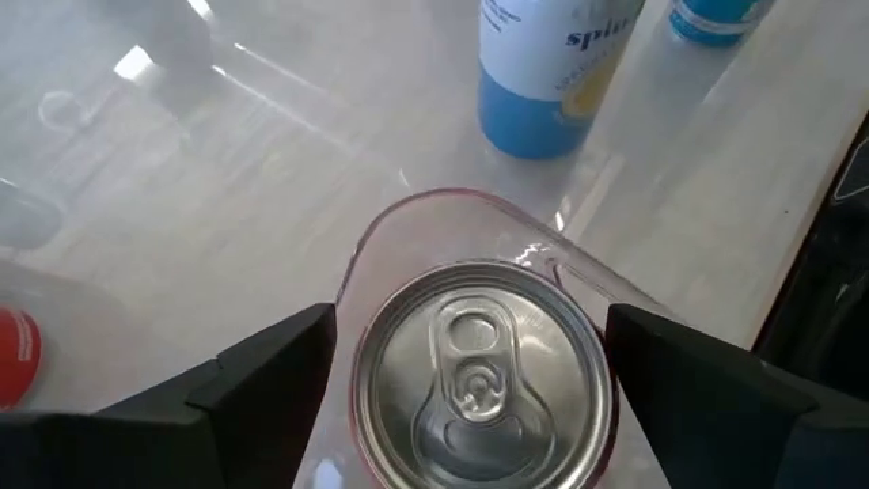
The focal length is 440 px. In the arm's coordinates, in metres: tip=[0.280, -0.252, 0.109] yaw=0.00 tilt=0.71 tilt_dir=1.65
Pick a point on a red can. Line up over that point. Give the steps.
Red can: at (475, 394)
Spot straight below the gripper: (478, 325)
Gap right in the image ~ -0.002 m
Gap up in the image ~ -0.017 m
Image right, in the arm's axes = (cos(yaw), sin(yaw)) = (cos(0.00), sin(0.00)) = (1.000, 0.000)
Image up, in the arm's axes = (-sin(yaw), cos(yaw)) = (0.000, 1.000)
Move = gap right * image right + gap up * image up = -0.002 * (1.000, 0.000) + (-0.017) * (0.000, 1.000) = (-0.002, -0.017) m
New position = tip + move = (0.280, -0.252) + (-0.002, -0.017) = (0.278, -0.269) m
Distance to move = sqrt((-0.002)**2 + (-0.017)**2) = 0.017 m
Lined up to begin with (within 0.02 m)? 0.017 < 0.02, so yes
